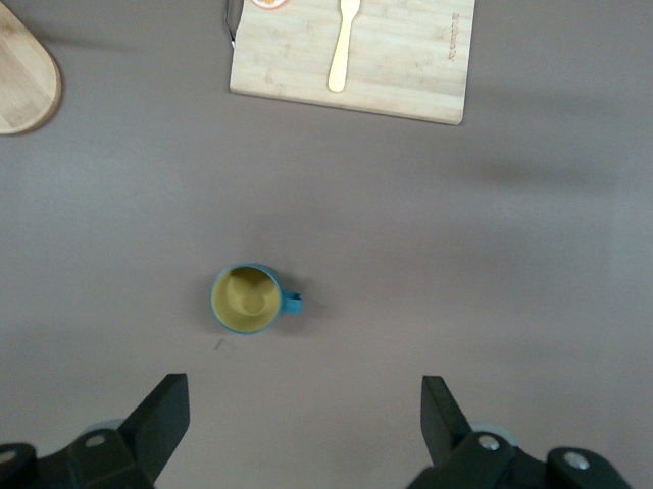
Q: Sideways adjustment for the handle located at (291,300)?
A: About 3.7 centimeters to the left, I think.
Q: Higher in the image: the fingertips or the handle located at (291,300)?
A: In the image, the handle located at (291,300) appears higher than the fingertips.
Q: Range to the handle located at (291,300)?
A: 47.8 centimeters.
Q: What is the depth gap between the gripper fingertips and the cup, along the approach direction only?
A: 37.1 centimeters more.
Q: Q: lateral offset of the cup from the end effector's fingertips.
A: I'd say 10.1 centimeters to the left.
